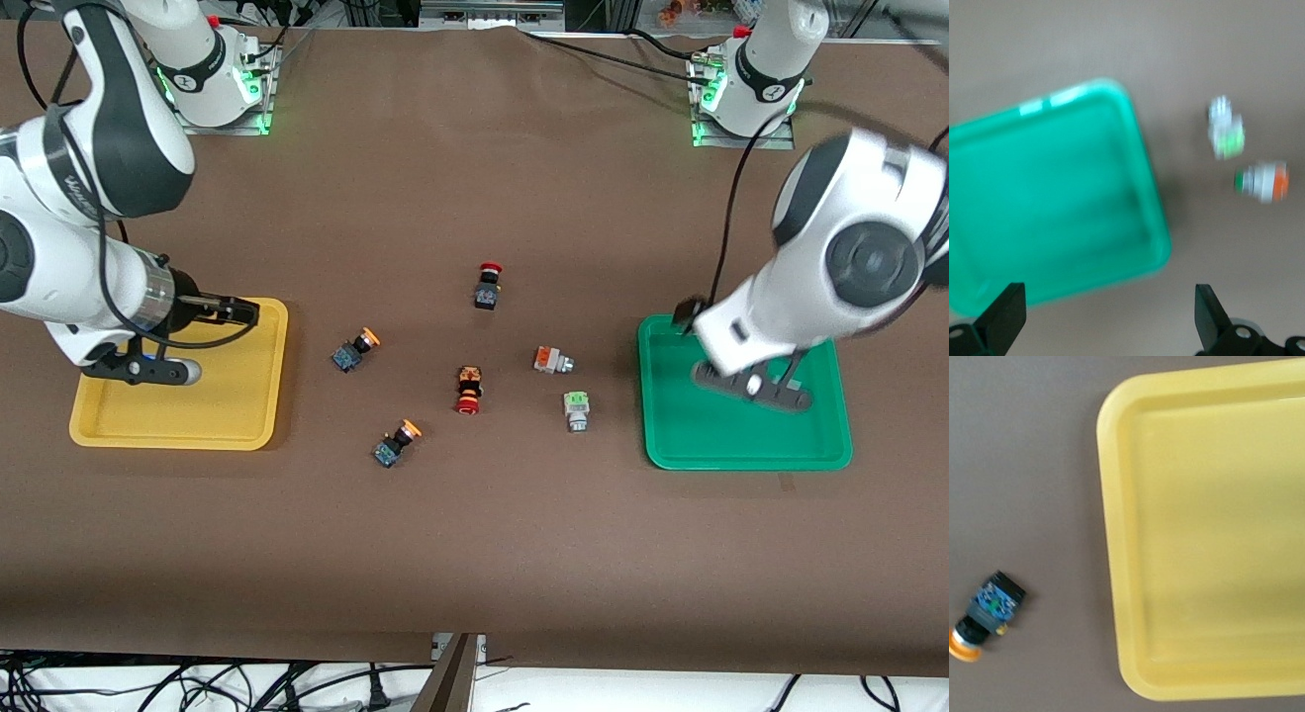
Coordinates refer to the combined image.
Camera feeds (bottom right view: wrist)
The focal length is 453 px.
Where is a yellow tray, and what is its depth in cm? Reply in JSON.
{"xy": [1290, 530], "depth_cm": 36.7}
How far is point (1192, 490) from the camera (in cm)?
36.0
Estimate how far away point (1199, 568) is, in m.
0.383
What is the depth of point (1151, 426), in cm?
34.4
